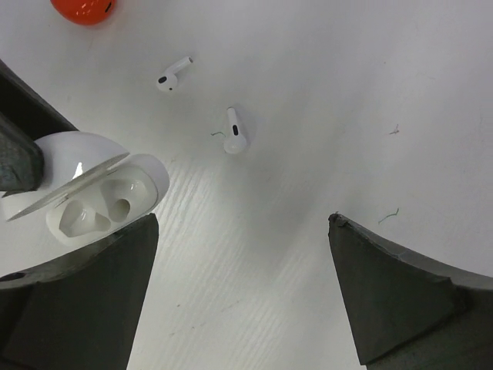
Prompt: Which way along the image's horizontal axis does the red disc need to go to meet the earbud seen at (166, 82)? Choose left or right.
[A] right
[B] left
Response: [A] right

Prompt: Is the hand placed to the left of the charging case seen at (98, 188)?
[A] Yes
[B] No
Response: [B] No

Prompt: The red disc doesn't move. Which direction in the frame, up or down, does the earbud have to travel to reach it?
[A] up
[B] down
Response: [A] up

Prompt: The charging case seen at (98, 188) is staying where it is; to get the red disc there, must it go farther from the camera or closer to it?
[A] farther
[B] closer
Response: [B] closer

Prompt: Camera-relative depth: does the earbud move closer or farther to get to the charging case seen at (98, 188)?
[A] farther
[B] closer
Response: [B] closer

